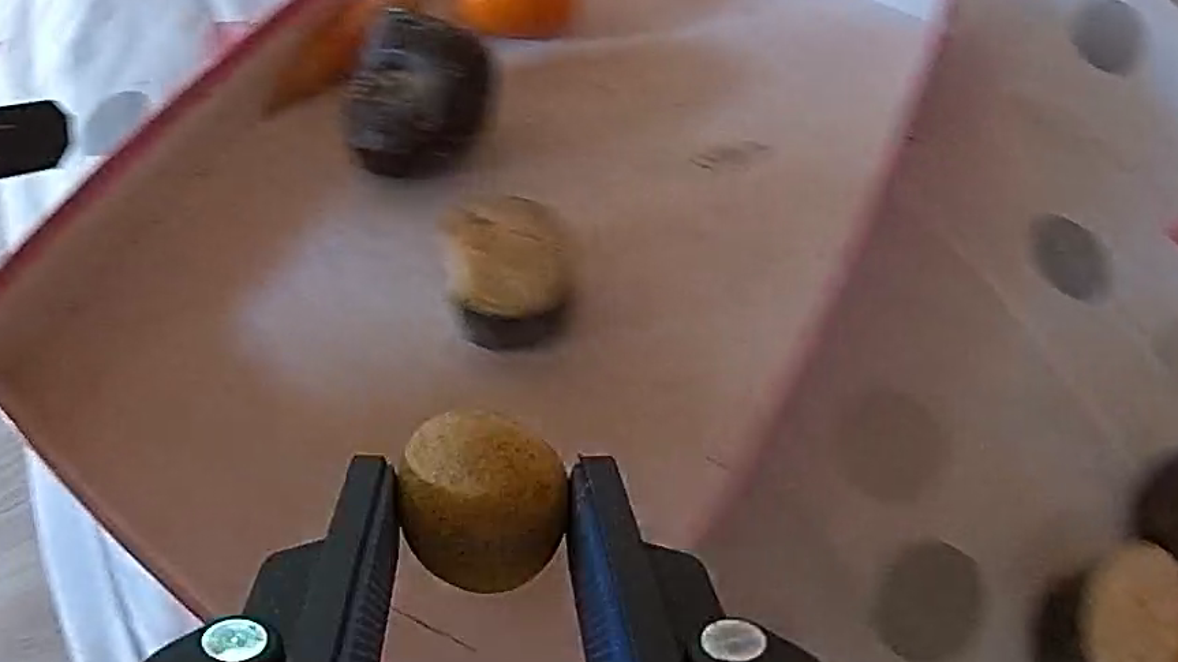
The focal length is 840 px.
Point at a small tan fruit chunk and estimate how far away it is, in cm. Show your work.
Location: (478, 505)
Edge pixels: (482, 411), (482, 594)
Span in the image = 594 - 411 = 183 px
Physical span ≈ 2.4 cm
Distance = focal length · physical span / span in the image = 840 · 2.4 / 183 = 11.0 cm
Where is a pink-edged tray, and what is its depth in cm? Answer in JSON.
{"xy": [812, 246], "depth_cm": 22.1}
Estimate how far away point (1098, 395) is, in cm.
18.8
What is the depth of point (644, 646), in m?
0.075
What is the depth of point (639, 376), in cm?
20.5
